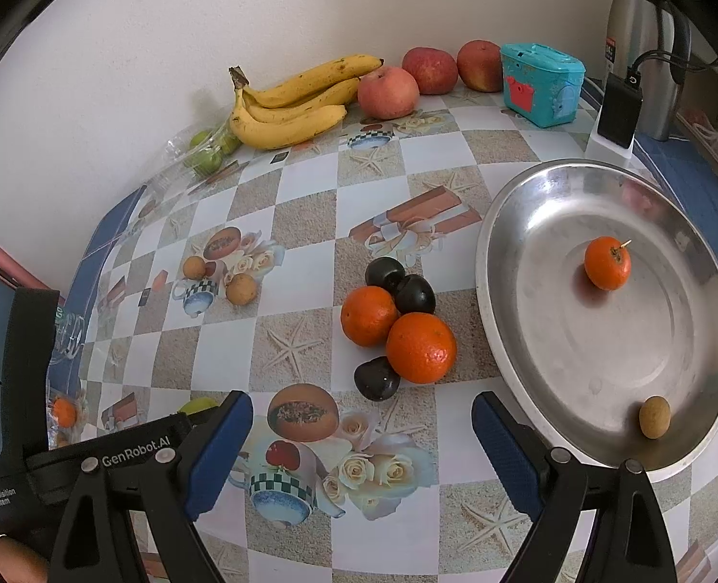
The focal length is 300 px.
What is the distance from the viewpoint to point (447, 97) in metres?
0.317

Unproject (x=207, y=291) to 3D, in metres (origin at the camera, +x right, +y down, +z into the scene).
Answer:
(-0.150, -0.003, 0.266)

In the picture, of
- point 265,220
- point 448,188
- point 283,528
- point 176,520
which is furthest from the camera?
point 265,220

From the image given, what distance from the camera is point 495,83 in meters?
0.286

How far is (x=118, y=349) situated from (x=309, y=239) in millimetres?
291

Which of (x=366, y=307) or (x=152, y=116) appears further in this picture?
(x=152, y=116)

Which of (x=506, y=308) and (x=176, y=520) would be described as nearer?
(x=176, y=520)

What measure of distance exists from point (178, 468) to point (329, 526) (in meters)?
0.131

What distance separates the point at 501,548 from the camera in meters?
0.106

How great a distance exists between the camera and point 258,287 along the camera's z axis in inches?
9.67

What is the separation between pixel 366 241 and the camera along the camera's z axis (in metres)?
0.234

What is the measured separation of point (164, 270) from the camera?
1.024ft

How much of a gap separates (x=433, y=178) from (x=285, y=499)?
28.0 centimetres

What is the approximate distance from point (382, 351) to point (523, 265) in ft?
0.378

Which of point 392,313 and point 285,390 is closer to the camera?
point 392,313

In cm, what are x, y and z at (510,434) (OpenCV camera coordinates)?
(4.8, 4.4, 7.5)

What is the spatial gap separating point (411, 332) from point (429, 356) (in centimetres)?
1.6

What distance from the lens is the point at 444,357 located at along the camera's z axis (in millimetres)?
147

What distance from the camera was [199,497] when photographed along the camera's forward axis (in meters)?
0.058

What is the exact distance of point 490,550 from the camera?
0.107 metres

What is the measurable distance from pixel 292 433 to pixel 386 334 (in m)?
0.093

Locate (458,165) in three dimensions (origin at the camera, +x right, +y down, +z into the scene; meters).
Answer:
(0.091, -0.118, 0.246)

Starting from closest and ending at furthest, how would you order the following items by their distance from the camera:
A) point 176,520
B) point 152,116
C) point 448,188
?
1. point 176,520
2. point 448,188
3. point 152,116
